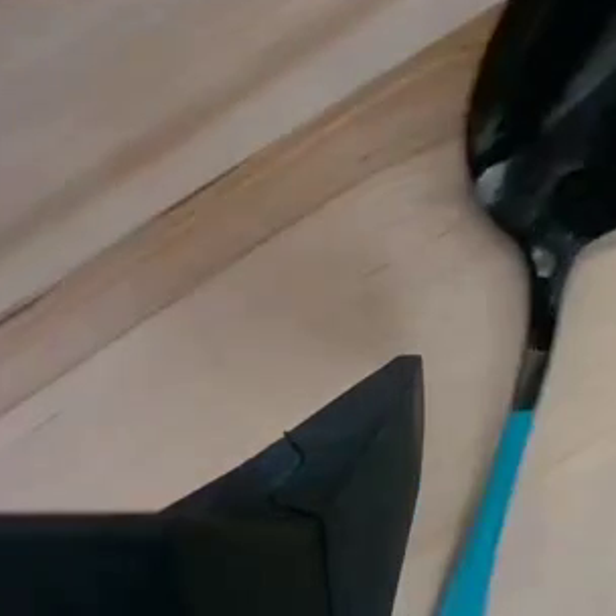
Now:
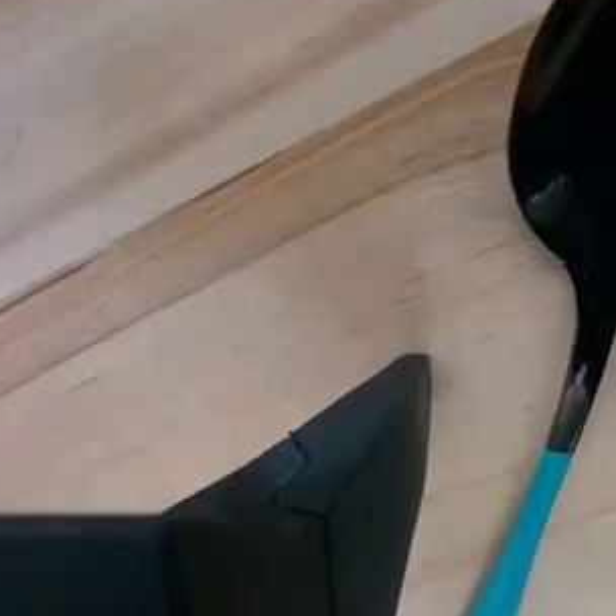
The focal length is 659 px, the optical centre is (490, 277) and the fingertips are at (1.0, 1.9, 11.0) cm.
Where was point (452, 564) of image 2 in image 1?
[425, 541]
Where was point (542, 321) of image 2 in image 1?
[496, 293]
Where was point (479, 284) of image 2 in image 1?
[437, 267]
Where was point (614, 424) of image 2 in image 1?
[569, 376]
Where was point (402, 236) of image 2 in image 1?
[362, 231]
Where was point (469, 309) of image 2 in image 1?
[430, 291]
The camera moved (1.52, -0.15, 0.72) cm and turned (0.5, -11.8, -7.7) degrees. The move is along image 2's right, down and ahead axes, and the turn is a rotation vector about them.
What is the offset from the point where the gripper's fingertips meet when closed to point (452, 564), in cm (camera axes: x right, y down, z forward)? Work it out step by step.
In image 1: (425, 541)
Lens distortion: small
With the camera's turn undone = (425, 541) rotated by (-0.5, 11.8, 7.7) degrees = (526, 545)
Disparity in x = 526 - 452 = 74 px
Pixels from centre = 526 - 490 = 36 px
Depth = (focal length * move right - pixels from centre * move ahead) / disparity = (659 * 1.52 - 36 * 0.72) / 74 = (1001.68 - 25.92) / 74 = 975.76 / 74 = 13.2 cm
Right of the camera = (x - centre x) * depth / focal length = (452 - 490) * 13.2 / 659 = -0.8 cm
Down from the camera = (y - centre y) * depth / focal length = (564 - 277) * 13.2 / 659 = 5.7 cm
From the fingertips = (right, down, depth) - fingertips = (-0.8, 5.7, 13.2) - (1.0, 1.9, 11.0) = (-1.8, 3.8, 2.2) cm
If I closed now, would that point be between the fingertips? no
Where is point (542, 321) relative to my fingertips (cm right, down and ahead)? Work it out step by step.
In image 1: (496, 293)
Lens distortion: small
With the camera's turn undone = (496, 293) rotated by (-0.5, 11.8, 7.7) degrees = (631, 309)
Disparity in x = 631 - 542 = 89 px
Pixels from centre = 631 - 490 = 141 px
Depth = (focal length * move right - pixels from centre * move ahead) / disparity = (659 * 1.52 - 141 * 0.72) / 89 = (1001.68 - 101.52) / 89 = 900.16 / 89 = 10.1 cm
Right of the camera = (x - centre x) * depth / focal length = (542 - 490) * 10.1 / 659 = 0.8 cm
Down from the camera = (y - centre y) * depth / focal length = (321 - 277) * 10.1 / 659 = 0.7 cm
From the fingertips = (right, down, depth) - fingertips = (0.8, 0.7, 10.1) - (1.0, 1.9, 11.0) = (-0.2, -1.2, -0.9) cm
If I closed now, would that point be between the fingertips? maybe
